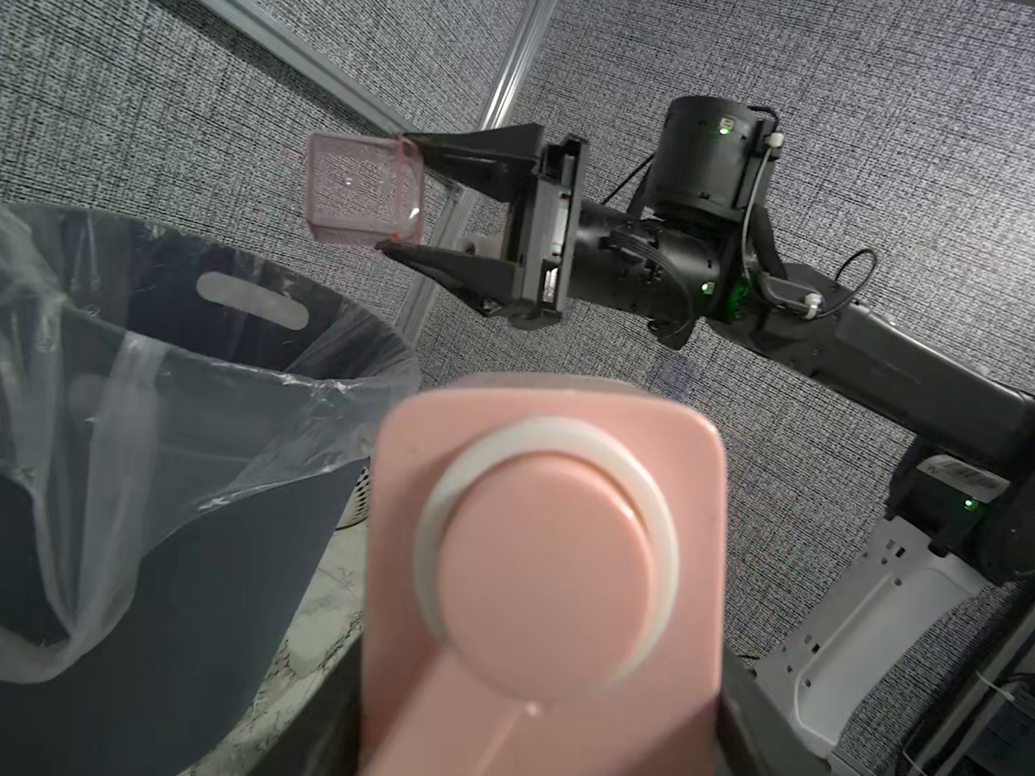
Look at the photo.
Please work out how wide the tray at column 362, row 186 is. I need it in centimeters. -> approx. 5.6cm
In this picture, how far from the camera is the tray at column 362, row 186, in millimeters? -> approx. 232mm
